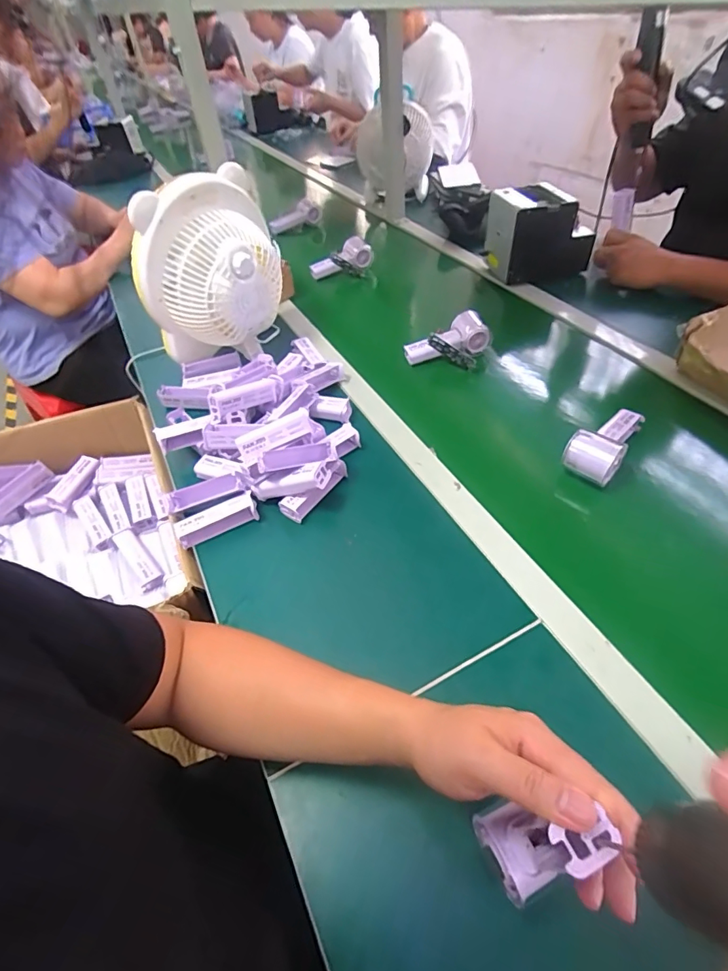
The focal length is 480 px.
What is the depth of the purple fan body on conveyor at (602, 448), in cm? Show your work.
Endpoints: (626, 408), (586, 481)
Real size: about 10.9 cm
Size in pixels = sqrt((626 - 586)^2 + (481 - 408)^2) = 83 px
Distance = focal length * real size / size in pixels = 480 * 10.9 / 83 = 63.0 cm
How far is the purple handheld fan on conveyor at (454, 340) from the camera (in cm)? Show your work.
Endpoints: (410, 365), (484, 323)
Real size: about 14.7 cm
Size in pixels = sqrt((484 - 410)^2 + (365 - 323)^2) = 85 px
Distance = focal length * real size / size in pixels = 480 * 14.7 / 85 = 83.0 cm
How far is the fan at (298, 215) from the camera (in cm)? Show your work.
Endpoints: (273, 235), (318, 205)
Real size: about 15.2 cm
Size in pixels = sqrt((318 - 273)^2 + (235 - 205)^2) = 54 px
Distance = focal length * real size / size in pixels = 480 * 15.2 / 54 = 135.1 cm
